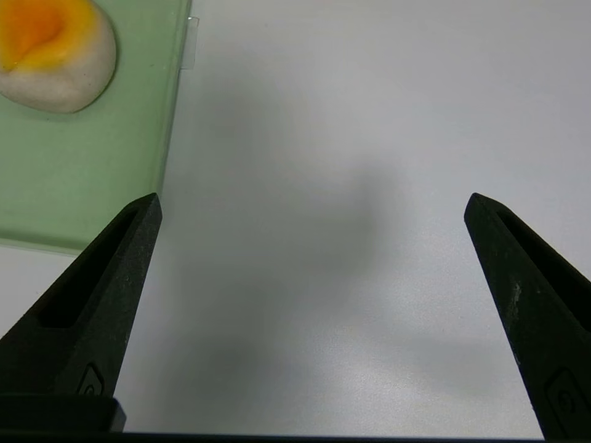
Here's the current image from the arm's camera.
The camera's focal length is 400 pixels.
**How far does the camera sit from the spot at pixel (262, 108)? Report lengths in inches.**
8.6 in.

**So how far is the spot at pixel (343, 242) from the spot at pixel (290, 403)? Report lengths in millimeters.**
87 mm.

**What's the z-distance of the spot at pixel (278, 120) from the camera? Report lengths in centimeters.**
21.7 cm.

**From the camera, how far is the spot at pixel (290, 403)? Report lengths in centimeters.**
20.2 cm.

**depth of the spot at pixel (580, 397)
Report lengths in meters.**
0.071 m.

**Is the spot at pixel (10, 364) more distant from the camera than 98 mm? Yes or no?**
No.

